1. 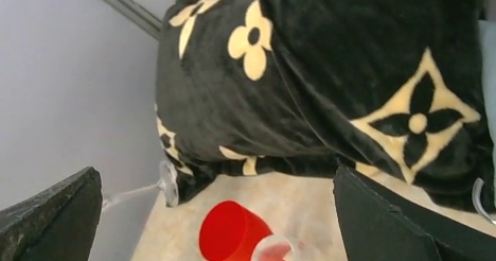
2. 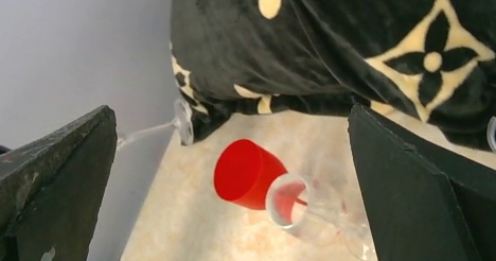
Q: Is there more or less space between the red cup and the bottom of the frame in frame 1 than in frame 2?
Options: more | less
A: less
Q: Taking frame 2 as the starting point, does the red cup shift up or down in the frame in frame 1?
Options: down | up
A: down
